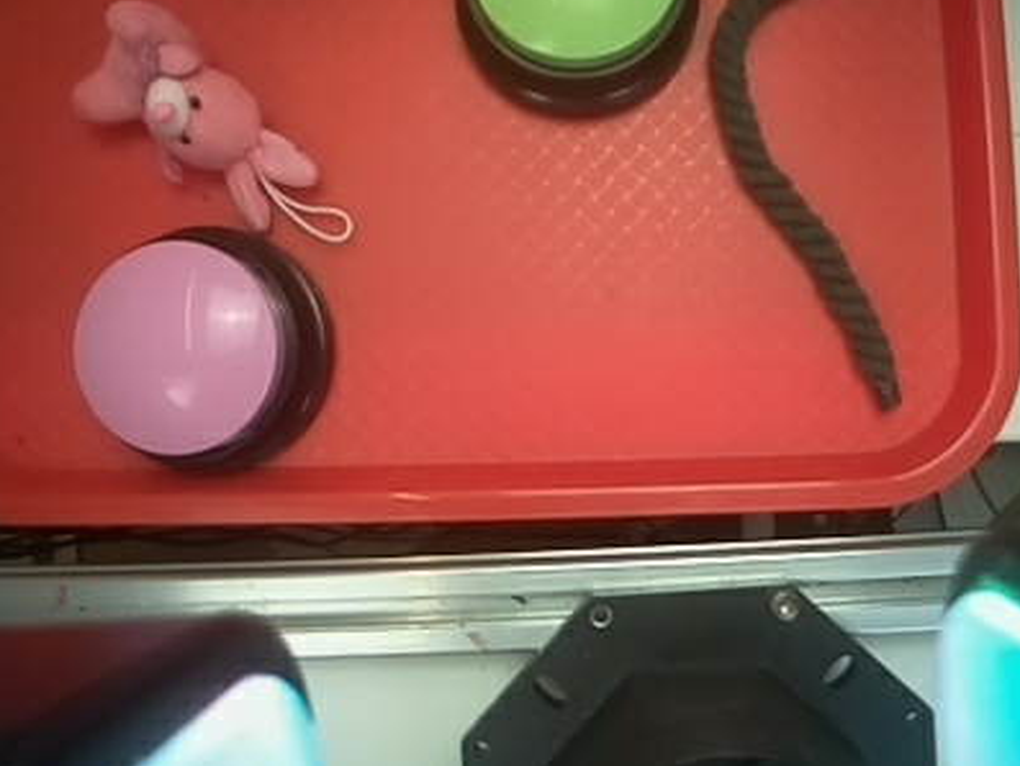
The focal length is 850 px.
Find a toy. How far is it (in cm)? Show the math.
Location: (204, 119)
Opposite edges: (107, 50), (353, 232)
Span in the image = sqrt((353 - 107)**2 + (232 - 50)**2) = 306 px
Real span ~ 10.1 cm
Distance = focal length * real span / span in the image = 850 * 10.1 / 306 = 28.1 cm
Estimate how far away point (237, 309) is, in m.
0.27
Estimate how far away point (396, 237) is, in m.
0.30
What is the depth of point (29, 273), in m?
0.30
